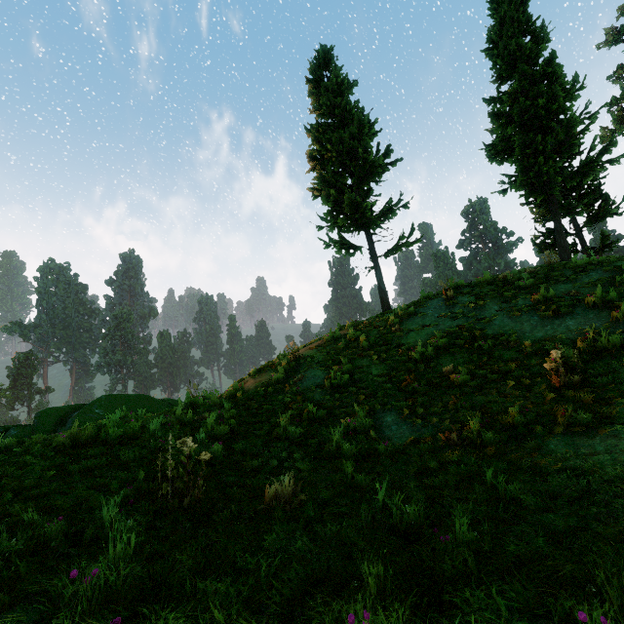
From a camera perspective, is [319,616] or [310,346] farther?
[310,346]

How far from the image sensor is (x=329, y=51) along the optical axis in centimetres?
1809

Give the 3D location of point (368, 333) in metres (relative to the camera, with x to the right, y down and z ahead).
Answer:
(2.10, 0.82, 11.68)

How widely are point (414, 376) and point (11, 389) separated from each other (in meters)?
98.1

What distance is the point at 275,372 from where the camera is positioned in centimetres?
1123

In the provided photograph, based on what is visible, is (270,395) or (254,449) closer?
(254,449)

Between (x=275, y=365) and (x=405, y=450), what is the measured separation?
7.46 m

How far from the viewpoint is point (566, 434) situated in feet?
14.1

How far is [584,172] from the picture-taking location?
15289 mm

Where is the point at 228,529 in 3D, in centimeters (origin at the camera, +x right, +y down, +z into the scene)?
(-75, 197, 282)

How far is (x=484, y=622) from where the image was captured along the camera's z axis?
5.16 ft

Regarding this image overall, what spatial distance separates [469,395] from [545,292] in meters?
4.90

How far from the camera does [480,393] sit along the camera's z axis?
21.1 feet

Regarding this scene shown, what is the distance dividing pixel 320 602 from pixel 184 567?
973 mm

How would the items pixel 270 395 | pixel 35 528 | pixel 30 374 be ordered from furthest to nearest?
pixel 30 374, pixel 270 395, pixel 35 528

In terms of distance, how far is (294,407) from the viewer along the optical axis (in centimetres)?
791

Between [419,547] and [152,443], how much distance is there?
4491mm

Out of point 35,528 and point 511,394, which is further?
point 511,394

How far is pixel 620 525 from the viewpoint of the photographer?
2365 mm

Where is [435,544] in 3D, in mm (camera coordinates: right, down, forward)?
(917, 1729, 2320)

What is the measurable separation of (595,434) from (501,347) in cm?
408

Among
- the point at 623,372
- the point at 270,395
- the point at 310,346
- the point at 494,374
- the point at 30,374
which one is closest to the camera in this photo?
the point at 623,372

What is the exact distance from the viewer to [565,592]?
1.84 meters
